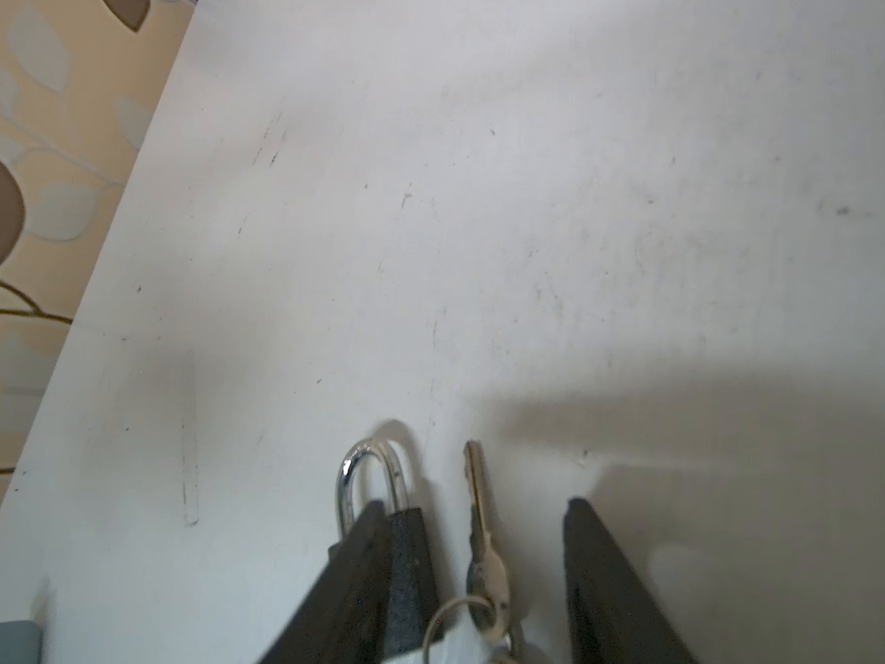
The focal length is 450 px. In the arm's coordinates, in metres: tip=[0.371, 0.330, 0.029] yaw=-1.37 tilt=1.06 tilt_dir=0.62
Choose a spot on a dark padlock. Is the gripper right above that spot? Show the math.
Dark padlock: pixel (403, 553)
Spot straight below the gripper: (520, 521)
Gap right in the image ≈ -0.029 m
Gap up in the image ≈ -0.007 m
Image right, in the arm's axes = (cos(yaw), sin(yaw)) = (cos(-1.37), sin(-1.37)) = (0.199, -0.980)
Image up, in the arm's axes = (-sin(yaw), cos(yaw)) = (0.980, 0.199)
Move = gap right × image right + gap up × image up = -0.029 × (0.199, -0.980) + (-0.007) × (0.980, 0.199) = (-0.013, 0.027) m
Target = tip + move = (0.371, 0.330) + (-0.013, 0.027) = (0.358, 0.357) m
Distance to move = √((-0.013)² + 0.027²) = 0.030 m
Lined up (within 0.02 m)? 0.030 ≥ 0.02, so no
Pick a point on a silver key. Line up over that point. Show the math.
Silver key: pixel (477, 520)
Spot straight below the gripper: (520, 521)
Gap right in the image ≈ -0.012 m
Gap up in the image ≈ -0.001 m
Image right, in the arm's axes = (cos(yaw), sin(yaw)) = (cos(-1.37), sin(-1.37)) = (0.199, -0.980)
Image up, in the arm's axes = (-sin(yaw), cos(yaw)) = (0.980, 0.199)
Move = gap right × image right + gap up × image up = -0.012 × (0.199, -0.980) + (-0.001) × (0.980, 0.199) = (-0.003, 0.012) m
Target = tip + move = (0.371, 0.330) + (-0.003, 0.012) = (0.368, 0.342) m
Distance to move = √((-0.003)² + 0.012²) = 0.012 m
Lined up before moving (within 0.02 m)? 0.012 < 0.02, so yes
